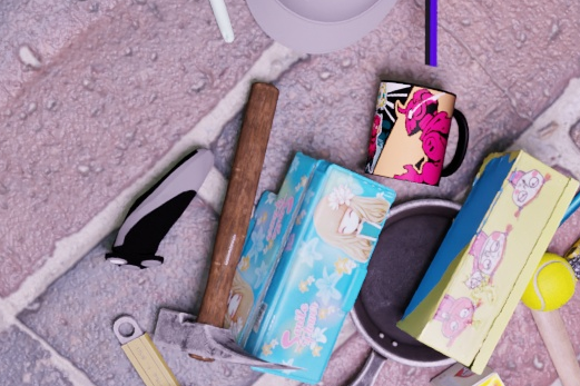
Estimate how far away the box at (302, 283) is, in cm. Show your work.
Edge pixels: (340, 165), (262, 371)
Actual size ~ 23.8 cm
Apparent size = sqrt((340 - 262)**2 + (371 - 165)**2) = 220 px
Focal length ~ 1020 px
Depth = focal length * actual size / apparent size = 1020 * 23.8 / 220 = 110.3 cm
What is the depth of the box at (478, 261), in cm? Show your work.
Edge pixels: (539, 160), (437, 350)
Actual size ~ 22.6 cm
Apparent size = sqrt((539 - 437)**2 + (350 - 160)**2) = 216 px
Depth = focal length * actual size / apparent size = 1020 * 22.6 / 216 = 106.7 cm
